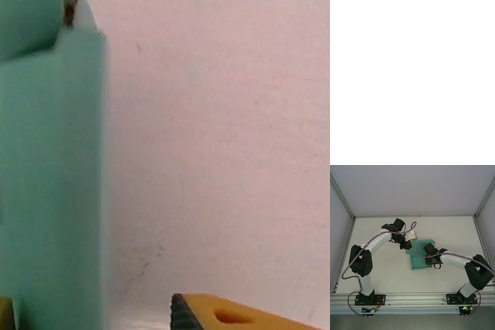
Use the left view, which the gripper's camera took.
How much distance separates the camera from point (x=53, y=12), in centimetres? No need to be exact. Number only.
11

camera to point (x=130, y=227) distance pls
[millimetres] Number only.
117

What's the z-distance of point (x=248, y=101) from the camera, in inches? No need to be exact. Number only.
5

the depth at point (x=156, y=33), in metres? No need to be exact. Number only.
0.11

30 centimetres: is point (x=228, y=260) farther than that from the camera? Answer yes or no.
No

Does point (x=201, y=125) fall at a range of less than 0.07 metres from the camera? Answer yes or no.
No

